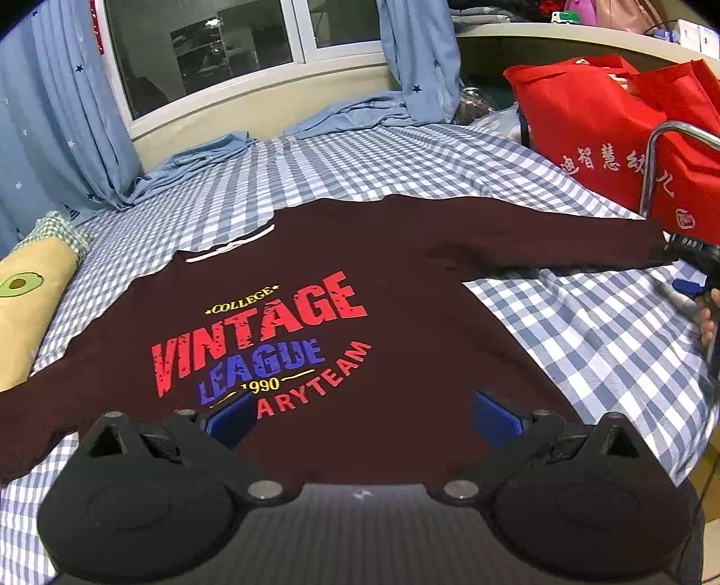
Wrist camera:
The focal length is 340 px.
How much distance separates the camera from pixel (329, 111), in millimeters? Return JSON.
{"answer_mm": 1154}
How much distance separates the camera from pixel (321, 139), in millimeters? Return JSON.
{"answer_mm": 1033}
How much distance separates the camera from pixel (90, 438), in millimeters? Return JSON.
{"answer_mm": 65}
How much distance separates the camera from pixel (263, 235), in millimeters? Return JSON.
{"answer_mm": 560}
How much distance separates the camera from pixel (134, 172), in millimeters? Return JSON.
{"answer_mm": 1006}
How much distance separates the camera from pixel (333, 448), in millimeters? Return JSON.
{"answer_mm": 261}
